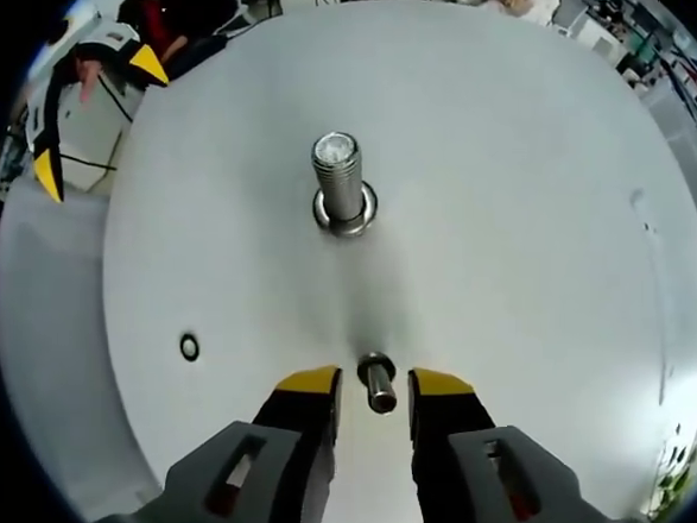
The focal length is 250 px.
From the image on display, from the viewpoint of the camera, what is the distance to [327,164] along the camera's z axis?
87 mm

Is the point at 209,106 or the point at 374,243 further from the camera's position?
the point at 209,106

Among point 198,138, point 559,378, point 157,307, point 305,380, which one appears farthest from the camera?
point 198,138

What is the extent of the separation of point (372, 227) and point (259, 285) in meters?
0.076

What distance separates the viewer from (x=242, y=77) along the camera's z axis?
0.198m

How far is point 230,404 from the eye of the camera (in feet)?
0.425

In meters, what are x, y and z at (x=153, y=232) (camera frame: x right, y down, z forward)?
(-0.162, -0.024, 0.162)

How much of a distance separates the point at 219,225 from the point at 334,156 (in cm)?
11.1

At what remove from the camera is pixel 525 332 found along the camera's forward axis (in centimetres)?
12.7

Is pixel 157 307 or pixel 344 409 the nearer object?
pixel 344 409

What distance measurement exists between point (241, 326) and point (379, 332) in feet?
0.270

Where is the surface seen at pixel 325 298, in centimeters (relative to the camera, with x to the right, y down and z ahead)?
(-1.3, 2.1, 14.1)

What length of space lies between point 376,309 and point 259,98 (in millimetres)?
207

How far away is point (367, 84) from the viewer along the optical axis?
18.0 cm

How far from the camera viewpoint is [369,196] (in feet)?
0.443

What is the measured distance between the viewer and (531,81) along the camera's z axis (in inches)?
7.19

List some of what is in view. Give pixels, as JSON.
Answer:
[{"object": "small upright bolt", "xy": [376, 383]}]

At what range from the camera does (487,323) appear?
13.1cm
